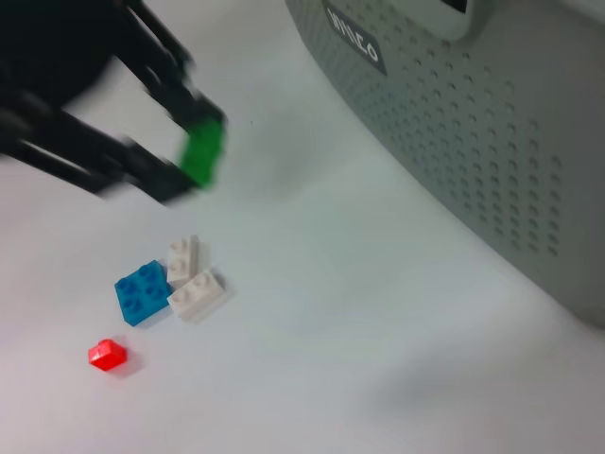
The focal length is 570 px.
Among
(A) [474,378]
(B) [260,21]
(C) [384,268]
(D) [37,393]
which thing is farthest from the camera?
(B) [260,21]

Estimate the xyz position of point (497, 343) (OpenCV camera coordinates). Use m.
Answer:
(0.092, 0.056, 0.281)

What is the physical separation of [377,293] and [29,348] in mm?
236

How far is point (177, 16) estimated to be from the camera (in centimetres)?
51.8

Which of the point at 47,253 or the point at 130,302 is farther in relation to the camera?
the point at 47,253

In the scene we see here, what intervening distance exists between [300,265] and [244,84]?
17.2cm

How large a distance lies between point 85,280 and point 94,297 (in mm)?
17

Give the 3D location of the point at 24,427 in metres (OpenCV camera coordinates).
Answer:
(-0.173, 0.121, 0.352)

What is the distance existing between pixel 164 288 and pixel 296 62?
0.647 ft

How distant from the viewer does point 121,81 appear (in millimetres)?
497

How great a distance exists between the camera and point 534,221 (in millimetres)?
233

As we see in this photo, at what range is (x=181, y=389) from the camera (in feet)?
1.078

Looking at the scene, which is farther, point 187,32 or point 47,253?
point 187,32

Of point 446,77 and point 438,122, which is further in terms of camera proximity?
point 438,122

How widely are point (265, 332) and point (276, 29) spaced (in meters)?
0.257

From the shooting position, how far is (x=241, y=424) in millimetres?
306

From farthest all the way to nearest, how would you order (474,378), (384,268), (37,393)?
(37,393), (384,268), (474,378)

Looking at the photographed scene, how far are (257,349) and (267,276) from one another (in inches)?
1.78

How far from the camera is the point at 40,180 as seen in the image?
1.534 ft

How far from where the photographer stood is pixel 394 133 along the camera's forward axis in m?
0.308

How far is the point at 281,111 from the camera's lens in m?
0.414

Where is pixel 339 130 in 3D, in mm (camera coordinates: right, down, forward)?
(21, -66, 385)

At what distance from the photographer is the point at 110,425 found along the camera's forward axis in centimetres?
33.3
